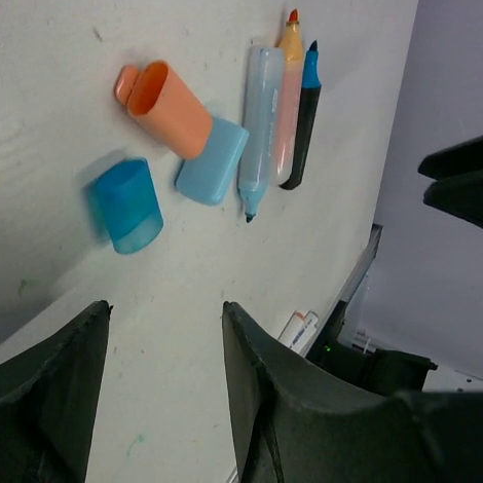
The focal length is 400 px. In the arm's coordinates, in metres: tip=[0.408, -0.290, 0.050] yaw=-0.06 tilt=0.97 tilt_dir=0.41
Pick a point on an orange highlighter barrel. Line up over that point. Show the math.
Orange highlighter barrel: at (291, 45)
Going straight down, the gripper lands at: (99, 271)
Offset right in the image ≈ 0.145 m
Offset up in the image ≈ 0.087 m
Image right, in the arm's axes = (cos(yaw), sin(yaw)) = (cos(-0.06), sin(-0.06)) = (0.998, -0.060)
Image up, in the arm's axes = (-sin(yaw), cos(yaw)) = (0.060, 0.998)
Move = offset right × image right + offset up × image up = 0.145 × (0.998, -0.060) + 0.087 × (0.060, 0.998) = (0.150, 0.078) m
Goal = tip + move = (0.408, -0.290) + (0.150, 0.078) = (0.558, -0.212) m
Distance to move = √(0.150² + 0.078²) = 0.169 m
Already lined up (within 0.02 m)? 0.169 ≥ 0.02, so no
